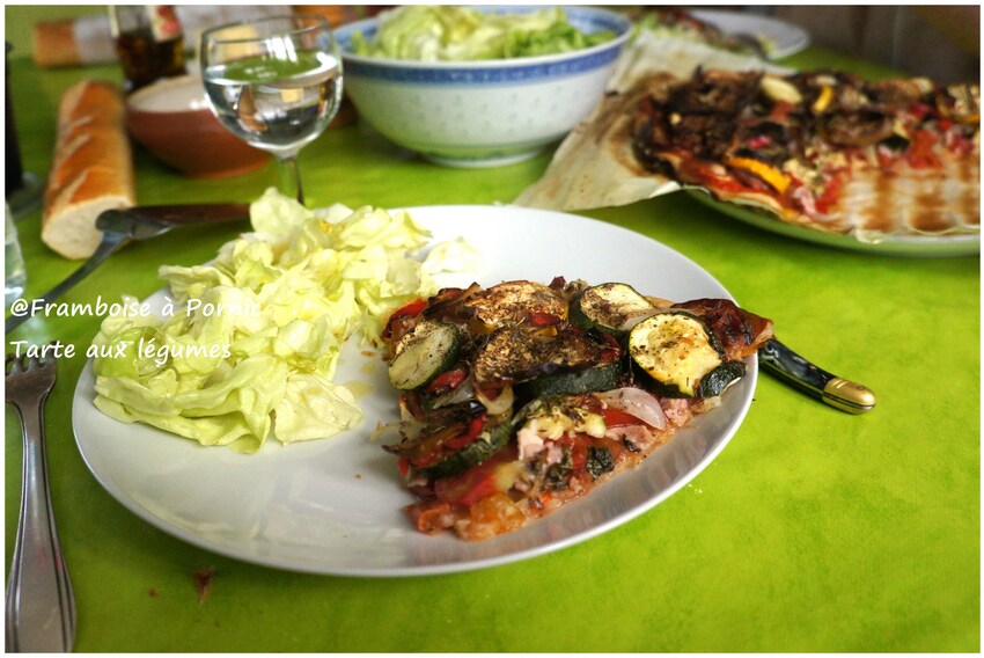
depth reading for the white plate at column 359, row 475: 20.8 in
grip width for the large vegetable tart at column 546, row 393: 4.0 in
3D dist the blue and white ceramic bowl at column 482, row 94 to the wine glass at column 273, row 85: 5.9 in
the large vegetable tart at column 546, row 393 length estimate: 7.2 in
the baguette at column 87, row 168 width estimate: 2.1 in
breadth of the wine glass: 3.3 in
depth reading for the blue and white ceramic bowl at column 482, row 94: 30.8 in
